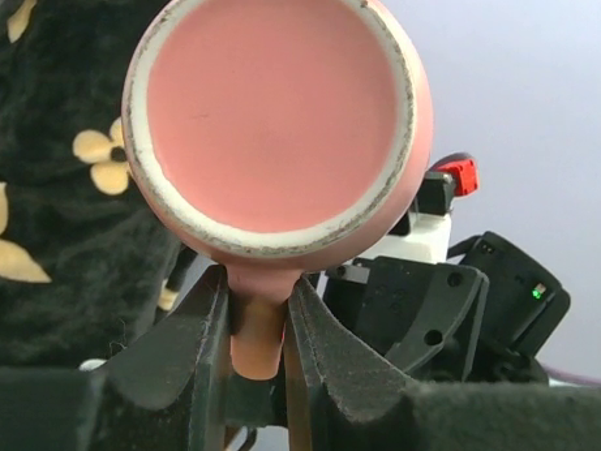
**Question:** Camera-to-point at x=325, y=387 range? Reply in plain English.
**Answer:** I'd estimate 75 mm.

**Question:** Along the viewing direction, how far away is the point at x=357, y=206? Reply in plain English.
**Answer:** Depth: 107 mm.

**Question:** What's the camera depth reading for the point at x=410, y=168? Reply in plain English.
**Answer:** Its depth is about 107 mm.

